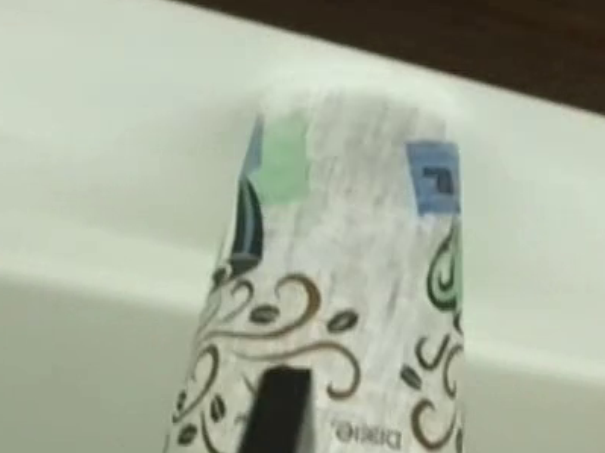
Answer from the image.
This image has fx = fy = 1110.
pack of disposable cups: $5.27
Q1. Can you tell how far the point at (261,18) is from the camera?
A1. 29.1 cm

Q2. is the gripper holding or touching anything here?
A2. Can't tell for sure; a black finger-like part overlaps the object in front of it, but contact isn't clear.

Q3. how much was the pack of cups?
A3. $5.27

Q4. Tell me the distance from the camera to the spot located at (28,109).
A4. 36.6 cm

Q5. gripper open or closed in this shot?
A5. can't tell from this view

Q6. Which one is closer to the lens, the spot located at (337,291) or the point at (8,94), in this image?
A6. the spot located at (337,291)

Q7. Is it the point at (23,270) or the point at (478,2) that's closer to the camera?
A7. the point at (478,2)

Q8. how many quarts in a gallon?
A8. 4 quarts

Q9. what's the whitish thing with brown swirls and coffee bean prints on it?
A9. It looks like a Dixie paper cup.

